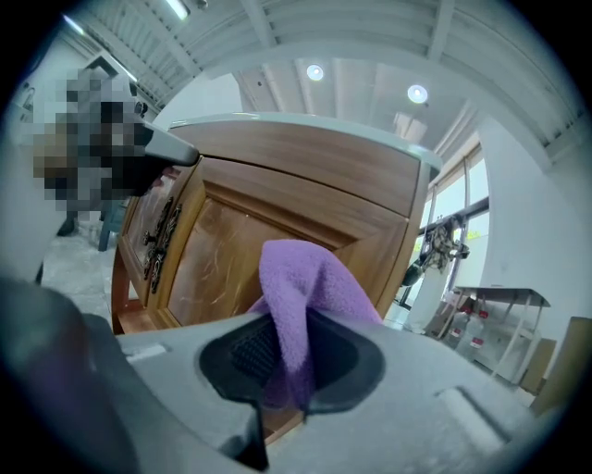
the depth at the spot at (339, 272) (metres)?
0.095 m.
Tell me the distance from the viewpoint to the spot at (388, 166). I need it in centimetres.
11.1 cm.
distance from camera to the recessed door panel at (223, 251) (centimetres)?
14.0 cm.
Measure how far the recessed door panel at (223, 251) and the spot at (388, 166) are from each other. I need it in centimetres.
18.8 cm.
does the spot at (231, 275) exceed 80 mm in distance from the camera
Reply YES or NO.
YES.
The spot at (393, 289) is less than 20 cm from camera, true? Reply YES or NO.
YES.
